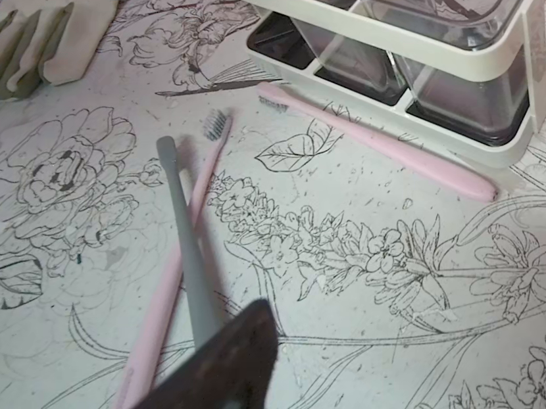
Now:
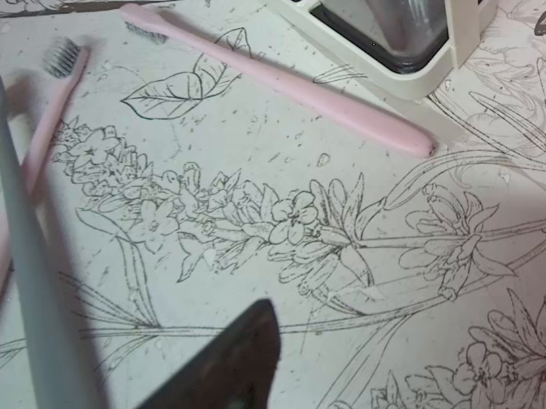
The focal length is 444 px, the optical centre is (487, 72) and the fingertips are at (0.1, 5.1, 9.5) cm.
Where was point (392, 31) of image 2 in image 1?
[483, 112]
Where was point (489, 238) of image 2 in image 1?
[545, 271]
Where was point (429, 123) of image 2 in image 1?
[493, 173]
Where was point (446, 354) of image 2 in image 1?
[510, 369]
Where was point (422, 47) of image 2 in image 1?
[508, 122]
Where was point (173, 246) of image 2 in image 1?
[294, 272]
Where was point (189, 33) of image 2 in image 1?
[304, 103]
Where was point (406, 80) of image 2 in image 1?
[496, 151]
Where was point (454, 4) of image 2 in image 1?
[534, 87]
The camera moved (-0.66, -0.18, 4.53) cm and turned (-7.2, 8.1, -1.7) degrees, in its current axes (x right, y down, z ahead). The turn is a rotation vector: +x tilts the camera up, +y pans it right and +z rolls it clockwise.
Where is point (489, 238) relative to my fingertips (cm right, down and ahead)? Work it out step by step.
In image 1: (545, 271)
Lens distortion: small, but non-square pixels can throw off triangulation
Depth ≈ 19.5 cm
Right of the camera ≈ 0.1 cm
Down from the camera ≈ 6.8 cm
Offset = (right, down, depth) - fingertips = (0.1, 6.8, 19.5) - (0.1, 5.1, 9.5) = (0.0, 1.7, 10.0) cm
Would the fingertips close on that exact spot? no
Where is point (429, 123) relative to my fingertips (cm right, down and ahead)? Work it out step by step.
In image 1: (493, 173)
Lens distortion: small
Without the rotation = (493, 173) rotated by (7.2, -8.1, 1.7) degrees = (428, 115)
Shift in y = 115 - 123 = -8 px, too small to triangulate
Depth ≈ 22.2 cm
Right of the camera ≈ -2.9 cm
Down from the camera ≈ 2.4 cm
Offset = (right, down, depth) - fingertips = (-2.9, 2.4, 22.2) - (0.1, 5.1, 9.5) = (-3.0, -2.7, 12.7) cm
Would the fingertips close on that exact spot? no
